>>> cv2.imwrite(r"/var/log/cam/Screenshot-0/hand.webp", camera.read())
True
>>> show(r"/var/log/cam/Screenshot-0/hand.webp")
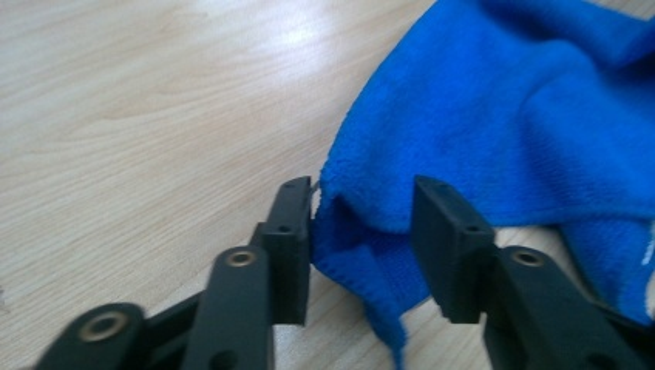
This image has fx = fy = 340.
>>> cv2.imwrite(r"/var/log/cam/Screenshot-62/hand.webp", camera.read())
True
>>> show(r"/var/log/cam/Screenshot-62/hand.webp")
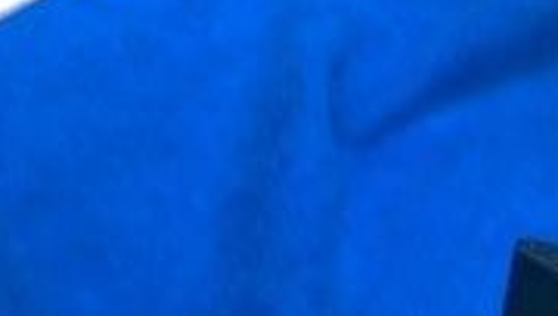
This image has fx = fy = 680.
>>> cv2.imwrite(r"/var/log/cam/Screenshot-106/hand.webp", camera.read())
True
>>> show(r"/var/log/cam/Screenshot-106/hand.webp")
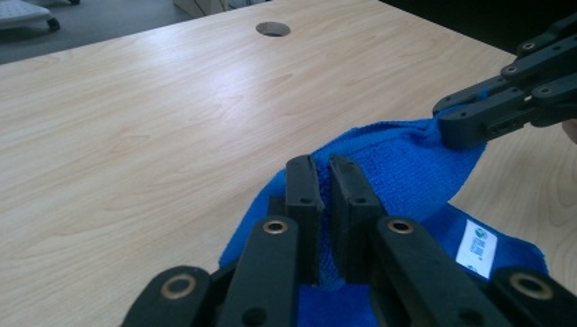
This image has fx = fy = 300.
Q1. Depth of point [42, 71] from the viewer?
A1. approx. 301 mm

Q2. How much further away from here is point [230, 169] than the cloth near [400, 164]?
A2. approx. 114 mm

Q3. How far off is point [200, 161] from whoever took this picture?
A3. approx. 239 mm

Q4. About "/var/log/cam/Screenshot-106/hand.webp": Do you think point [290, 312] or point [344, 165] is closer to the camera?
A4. point [290, 312]

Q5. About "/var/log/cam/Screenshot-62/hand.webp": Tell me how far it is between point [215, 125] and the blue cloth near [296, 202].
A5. approx. 39 mm

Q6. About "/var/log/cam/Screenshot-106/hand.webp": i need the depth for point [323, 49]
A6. approx. 390 mm

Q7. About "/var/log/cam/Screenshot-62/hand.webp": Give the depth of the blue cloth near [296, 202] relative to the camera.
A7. approx. 210 mm

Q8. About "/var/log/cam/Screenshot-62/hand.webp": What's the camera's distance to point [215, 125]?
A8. approx. 225 mm

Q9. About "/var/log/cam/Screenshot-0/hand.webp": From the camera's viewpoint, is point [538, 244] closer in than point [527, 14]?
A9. yes

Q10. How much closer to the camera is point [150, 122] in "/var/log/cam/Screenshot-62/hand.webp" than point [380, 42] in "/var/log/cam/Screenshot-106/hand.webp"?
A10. 196 mm

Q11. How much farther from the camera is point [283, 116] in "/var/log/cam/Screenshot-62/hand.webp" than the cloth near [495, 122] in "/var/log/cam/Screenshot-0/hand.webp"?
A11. 71 mm

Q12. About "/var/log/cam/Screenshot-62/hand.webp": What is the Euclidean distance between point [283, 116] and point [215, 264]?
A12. approx. 65 mm

